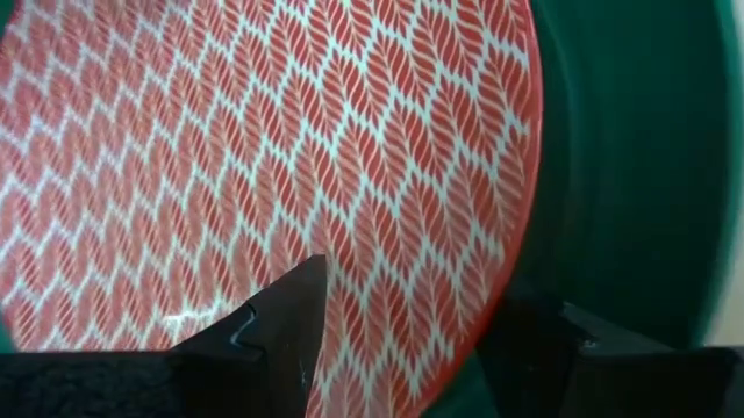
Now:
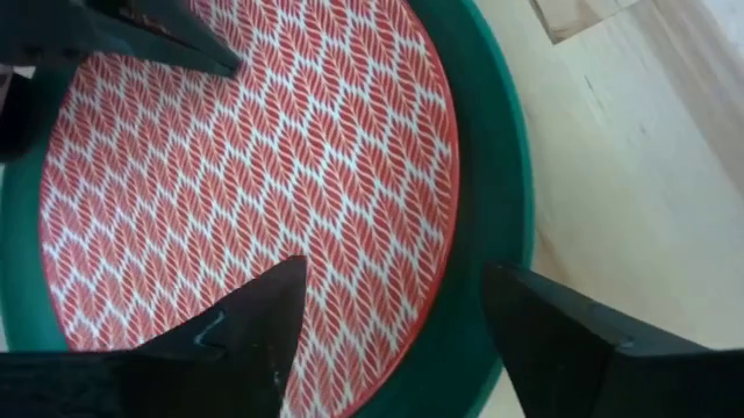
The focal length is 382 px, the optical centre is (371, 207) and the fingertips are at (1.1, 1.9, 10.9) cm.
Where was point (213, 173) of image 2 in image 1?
[196, 127]
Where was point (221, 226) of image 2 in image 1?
[200, 196]
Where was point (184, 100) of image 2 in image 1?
[167, 29]
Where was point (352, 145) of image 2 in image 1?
[381, 108]
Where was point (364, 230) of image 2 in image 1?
[386, 223]
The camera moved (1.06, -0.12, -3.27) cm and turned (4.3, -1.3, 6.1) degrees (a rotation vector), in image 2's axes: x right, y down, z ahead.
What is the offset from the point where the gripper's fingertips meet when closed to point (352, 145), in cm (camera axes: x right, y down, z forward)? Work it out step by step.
Same point in image 1: (381, 108)
Lens distortion: small
With the camera's turn undone = (381, 108) rotated by (-4.3, 1.3, -6.1) degrees = (381, 137)
Disparity in x = 381 - 352 = 29 px
Pixels from centre = 381 - 371 = 10 px
Depth = (focal length * move right - pixels from centre * move ahead) / disparity = (382 * 1.06 - 10 * (-3.27)) / 29 = (404.92 - (-32.7)) / 29 = 437.62 / 29 = 15.1 cm
Right of the camera = (x - centre x) * depth / focal length = (352 - 371) * 15.1 / 382 = -0.8 cm
Down from the camera = (y - centre y) * depth / focal length = (145 - 207) * 15.1 / 382 = -2.5 cm
From the fingertips = (right, down, depth) - fingertips = (-0.8, -2.5, 15.1) - (1.1, 1.9, 10.9) = (-1.9, -4.4, 4.2) cm
Is that point where the fingertips would close? no
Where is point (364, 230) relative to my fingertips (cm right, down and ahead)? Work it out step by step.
Same point in image 1: (386, 223)
Lens distortion: small
With the camera's turn undone = (386, 223) rotated by (-4.3, 1.3, -6.1) degrees = (398, 250)
Disparity in x = 398 - 364 = 34 px
Pixels from centre = 398 - 371 = 27 px
Depth = (focal length * move right - pixels from centre * move ahead) / disparity = (382 * 1.06 - 27 * (-3.27)) / 34 = (404.92 - (-88.29)) / 34 = 493.21 / 34 = 14.5 cm
Right of the camera = (x - centre x) * depth / focal length = (364 - 371) * 14.5 / 382 = -0.3 cm
Down from the camera = (y - centre y) * depth / focal length = (230 - 207) * 14.5 / 382 = 0.9 cm
From the fingertips = (right, down, depth) - fingertips = (-0.3, 0.9, 14.5) - (1.1, 1.9, 10.9) = (-1.4, -1.0, 3.6) cm
Is that point where the fingertips would close? no
